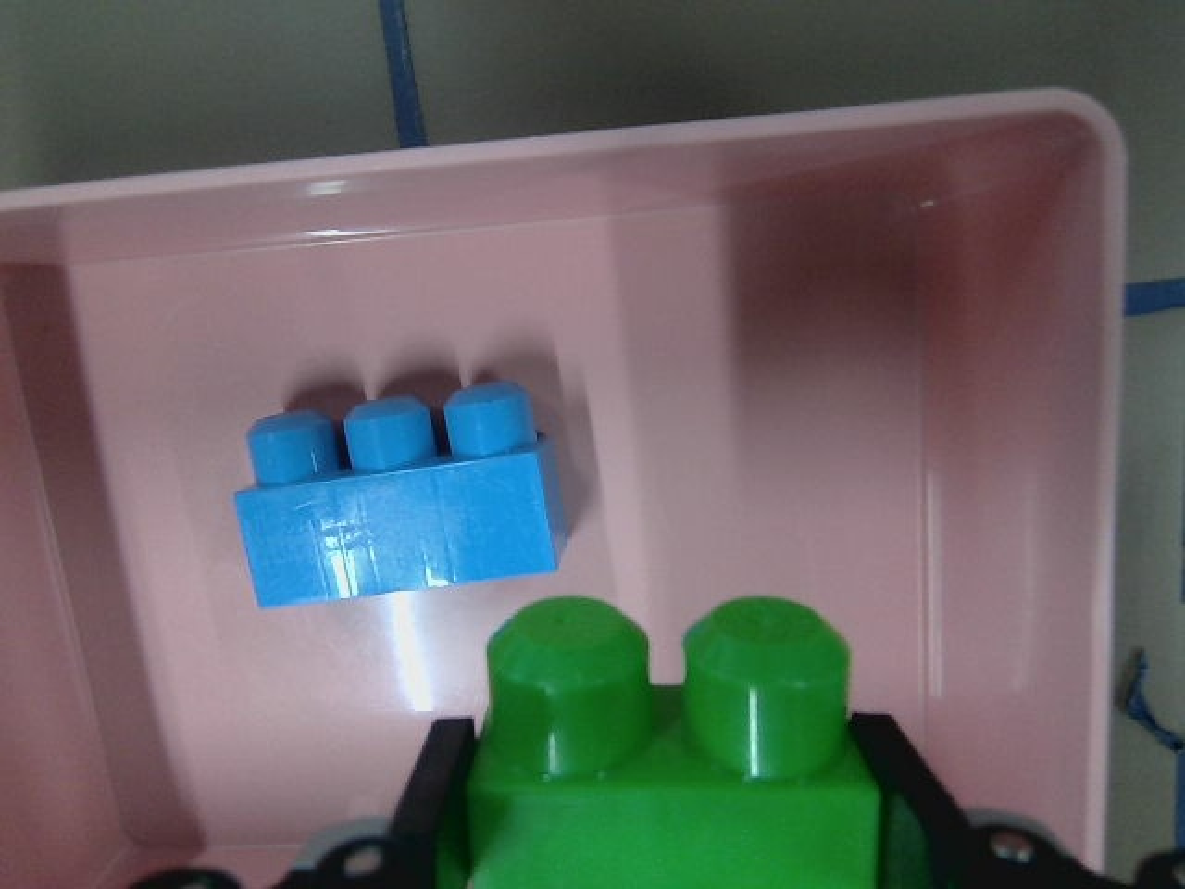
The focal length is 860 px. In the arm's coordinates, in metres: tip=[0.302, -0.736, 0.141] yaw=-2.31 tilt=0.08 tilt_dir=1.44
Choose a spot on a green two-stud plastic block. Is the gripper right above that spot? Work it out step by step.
Green two-stud plastic block: at (723, 782)
Where the gripper would land: (660, 756)
Gap right in the image ≈ 0.010 m
Gap up in the image ≈ 0.013 m (measured parallel to the ground, though from here the point appears below the landing spot)
Image right, in the arm's axes = (cos(yaw), sin(yaw)) = (cos(-2.31), sin(-2.31)) = (-0.674, -0.739)
Image up, in the arm's axes = (-sin(yaw), cos(yaw)) = (0.739, -0.674)
Move = gap right * image right + gap up * image up = 0.010 * (-0.674, -0.739) + 0.013 * (0.739, -0.674) = (0.003, -0.016) m
Goal = tip + move = (0.302, -0.736) + (0.003, -0.016) = (0.305, -0.752) m
Length of the move = sqrt(0.003^2 + (-0.016)^2) = 0.016 m
Lined up (within 0.02 m)? 0.016 < 0.02, so yes
